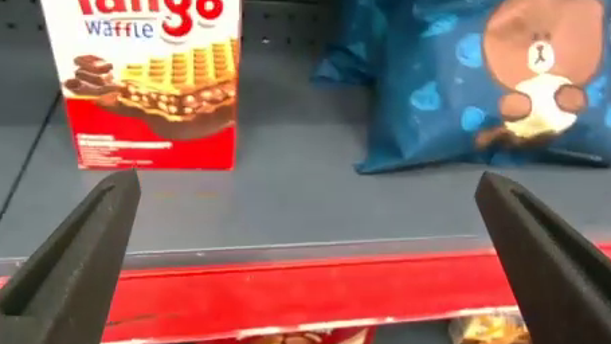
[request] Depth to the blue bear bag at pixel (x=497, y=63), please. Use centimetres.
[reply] About 27.4cm from the camera.
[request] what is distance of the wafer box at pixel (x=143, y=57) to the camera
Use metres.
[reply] Looks like 0.231m.
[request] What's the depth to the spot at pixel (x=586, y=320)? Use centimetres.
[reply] Looks like 7.9cm.
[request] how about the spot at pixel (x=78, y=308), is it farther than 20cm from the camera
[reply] No
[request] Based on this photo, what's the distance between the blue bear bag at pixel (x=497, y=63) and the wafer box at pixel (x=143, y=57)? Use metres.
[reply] That's roughly 0.207m.
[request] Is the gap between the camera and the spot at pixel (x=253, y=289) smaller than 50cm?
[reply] Yes
